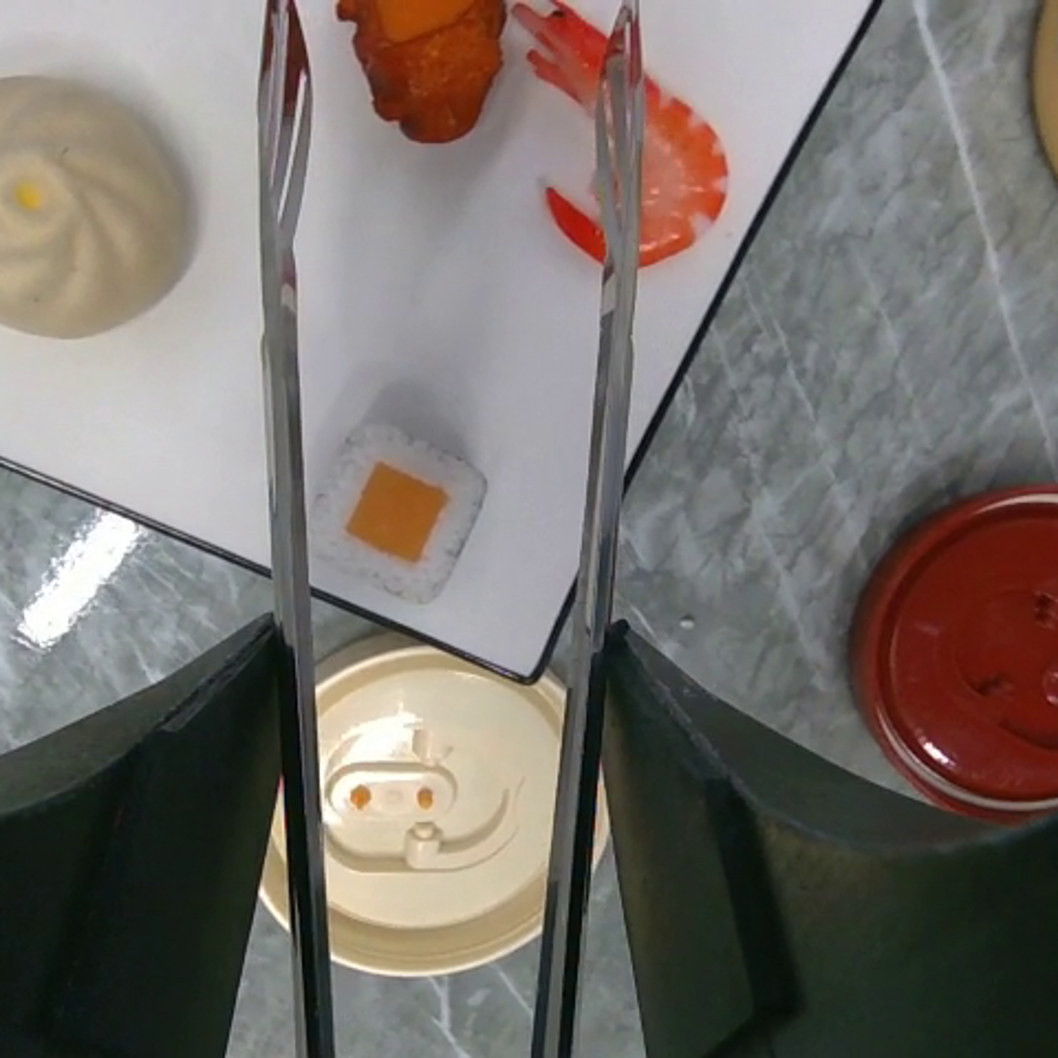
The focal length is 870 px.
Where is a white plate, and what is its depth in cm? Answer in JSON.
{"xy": [450, 307], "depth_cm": 24.0}
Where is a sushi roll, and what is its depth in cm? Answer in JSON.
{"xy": [397, 508], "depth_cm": 22.7}
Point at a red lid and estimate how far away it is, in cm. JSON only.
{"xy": [1023, 627], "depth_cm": 28.7}
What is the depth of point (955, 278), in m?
0.273
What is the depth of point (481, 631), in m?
0.251
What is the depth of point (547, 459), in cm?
25.1
